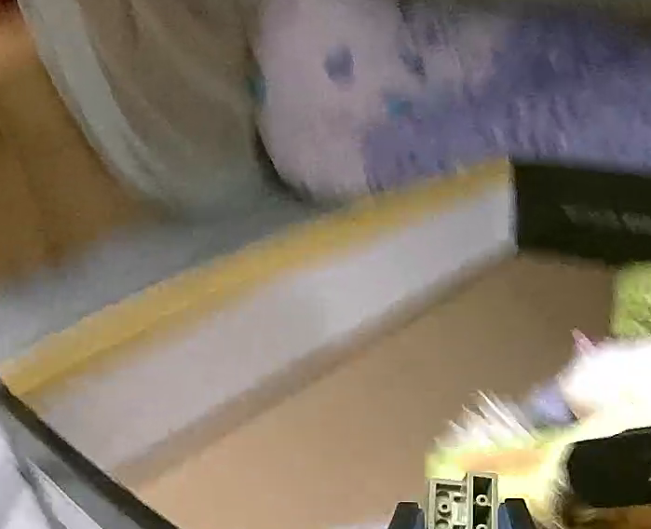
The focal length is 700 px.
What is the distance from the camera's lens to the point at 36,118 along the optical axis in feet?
2.140

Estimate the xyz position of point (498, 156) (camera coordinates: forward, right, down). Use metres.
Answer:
(0.726, 0.183, -0.118)

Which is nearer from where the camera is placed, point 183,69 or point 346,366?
point 346,366

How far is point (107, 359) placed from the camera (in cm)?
39.5

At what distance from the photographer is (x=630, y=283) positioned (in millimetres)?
457

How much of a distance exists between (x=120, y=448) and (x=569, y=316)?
1.159ft

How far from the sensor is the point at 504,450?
28.4cm

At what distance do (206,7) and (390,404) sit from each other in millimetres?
600

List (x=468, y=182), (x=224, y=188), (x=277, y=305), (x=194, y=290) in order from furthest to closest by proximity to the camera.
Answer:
1. (x=224, y=188)
2. (x=468, y=182)
3. (x=277, y=305)
4. (x=194, y=290)

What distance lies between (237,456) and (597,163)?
411 mm

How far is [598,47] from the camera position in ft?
3.450

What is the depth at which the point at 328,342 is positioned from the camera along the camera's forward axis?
52.5cm

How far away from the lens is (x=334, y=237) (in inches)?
20.47

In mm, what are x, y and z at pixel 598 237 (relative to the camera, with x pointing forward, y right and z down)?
(607, 250, -29)

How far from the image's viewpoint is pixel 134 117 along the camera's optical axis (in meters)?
0.726

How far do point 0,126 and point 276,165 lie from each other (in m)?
0.394

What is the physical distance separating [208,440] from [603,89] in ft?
1.885

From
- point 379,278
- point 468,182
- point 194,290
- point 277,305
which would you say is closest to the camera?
point 194,290

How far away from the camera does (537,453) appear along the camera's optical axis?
0.256 metres

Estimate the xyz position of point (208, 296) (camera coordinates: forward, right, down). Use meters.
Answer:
(0.446, -0.076, 0.020)

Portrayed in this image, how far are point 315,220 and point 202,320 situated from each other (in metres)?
0.442

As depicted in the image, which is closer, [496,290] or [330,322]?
[330,322]

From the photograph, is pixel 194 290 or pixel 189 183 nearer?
pixel 194 290
